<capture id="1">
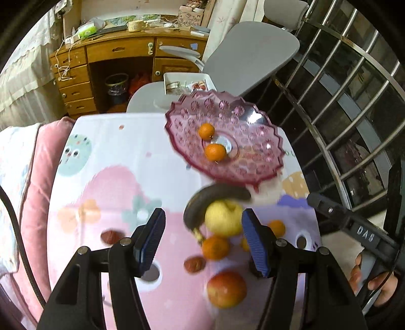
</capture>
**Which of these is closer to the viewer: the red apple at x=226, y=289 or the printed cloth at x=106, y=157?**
the red apple

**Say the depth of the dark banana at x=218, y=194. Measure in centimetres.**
about 25.7 cm

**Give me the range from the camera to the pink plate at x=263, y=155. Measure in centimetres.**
about 35.2 cm

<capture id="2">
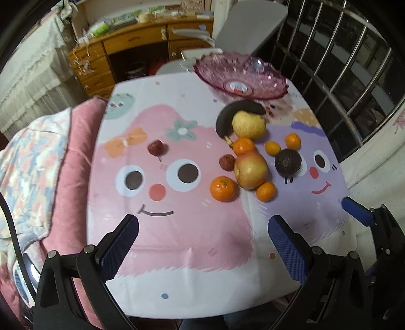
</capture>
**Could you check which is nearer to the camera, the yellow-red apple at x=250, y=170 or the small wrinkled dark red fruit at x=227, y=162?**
the yellow-red apple

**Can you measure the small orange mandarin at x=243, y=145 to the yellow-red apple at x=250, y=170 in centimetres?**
about 6.8 cm

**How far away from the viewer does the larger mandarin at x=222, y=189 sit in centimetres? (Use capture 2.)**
about 26.2 cm

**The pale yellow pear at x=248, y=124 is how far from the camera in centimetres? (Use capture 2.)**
about 29.4 cm

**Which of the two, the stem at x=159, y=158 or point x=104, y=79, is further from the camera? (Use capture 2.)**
point x=104, y=79

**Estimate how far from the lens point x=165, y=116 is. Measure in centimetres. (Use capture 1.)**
about 29.2 cm

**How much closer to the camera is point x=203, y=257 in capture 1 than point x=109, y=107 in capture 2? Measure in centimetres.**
13.4 cm

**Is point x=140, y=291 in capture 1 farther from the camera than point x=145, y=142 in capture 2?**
no

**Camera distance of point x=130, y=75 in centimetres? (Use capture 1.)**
about 117.7 cm

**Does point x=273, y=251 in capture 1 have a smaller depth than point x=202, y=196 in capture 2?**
yes

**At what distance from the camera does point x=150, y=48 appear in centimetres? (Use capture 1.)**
about 73.1 cm

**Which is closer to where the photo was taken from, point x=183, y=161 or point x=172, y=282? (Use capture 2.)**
point x=172, y=282

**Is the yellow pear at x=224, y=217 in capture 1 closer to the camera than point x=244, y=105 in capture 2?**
yes

